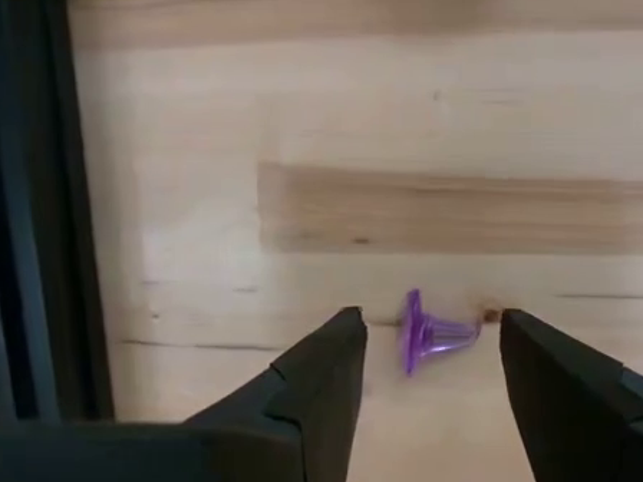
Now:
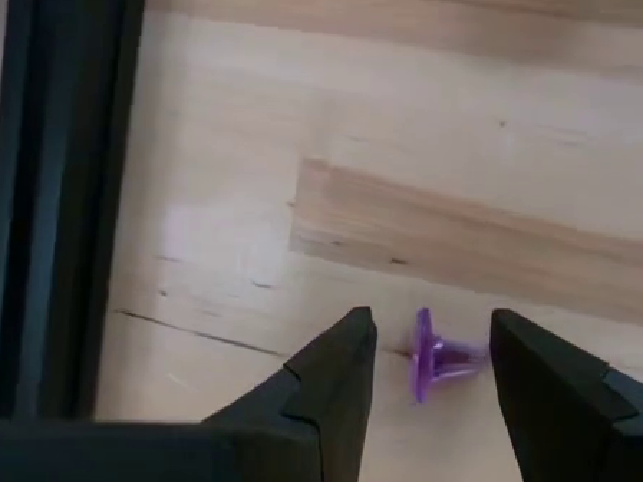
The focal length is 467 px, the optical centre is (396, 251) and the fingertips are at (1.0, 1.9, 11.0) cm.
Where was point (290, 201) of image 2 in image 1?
[254, 205]
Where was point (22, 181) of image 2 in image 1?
out of view
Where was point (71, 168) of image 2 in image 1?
[40, 219]
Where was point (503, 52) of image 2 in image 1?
[426, 26]
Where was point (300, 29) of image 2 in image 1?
[231, 42]
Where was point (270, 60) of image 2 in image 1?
[208, 78]
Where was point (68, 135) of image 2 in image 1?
[28, 185]
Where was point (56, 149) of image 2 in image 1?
[20, 198]
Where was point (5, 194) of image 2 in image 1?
out of view
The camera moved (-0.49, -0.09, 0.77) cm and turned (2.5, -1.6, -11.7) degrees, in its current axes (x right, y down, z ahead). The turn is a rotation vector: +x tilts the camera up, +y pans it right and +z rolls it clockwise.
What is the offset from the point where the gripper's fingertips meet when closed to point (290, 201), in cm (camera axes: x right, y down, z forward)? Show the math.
Same point in image 1: (254, 205)
Lens distortion: small
With the camera's turn undone = (254, 205) rotated by (-2.5, 1.6, 11.7) degrees = (279, 199)
Disparity in x = 279 - 290 = -11 px
Pixels from centre = 279 - 396 = -117 px
Depth = (focal length · move right - pixels from centre · move ahead) / disparity = (467 · (-0.49) - (-117) · 0.77) / (-11) = (-228.83 - (-90.09)) / (-11) = -138.74 / (-11) = 12.6 cm
Right of the camera = (x - centre x) · depth / focal length = (290 - 396) · 12.6 / 467 = -2.9 cm
Down from the camera = (y - centre y) · depth / focal length = (201 - 251) · 12.6 / 467 = -1.3 cm
Offset = (right, down, depth) - fingertips = (-2.9, -1.3, 12.6) - (1.0, 1.9, 11.0) = (-3.9, -3.2, 1.6) cm
Is that point where the fingertips would close? no
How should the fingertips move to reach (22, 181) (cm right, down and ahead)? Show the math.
Same point in image 1: out of view, so can't triangulate
Depth by eye ≈ 11.1 cm
Right of the camera = (x - centre x) · depth / focal length = (22 - 396) · 11.1 / 467 = -8.9 cm
Down from the camera = (y - centre y) · depth / focal length = (181 - 251) · 11.1 / 467 = -1.7 cm
Offset = (right, down, depth) - fingertips = (-8.9, -1.7, 11.1) - (1.0, 1.9, 11.0) = (-9.9, -3.6, 0.1) cm
Is that point where the fingertips would close? no
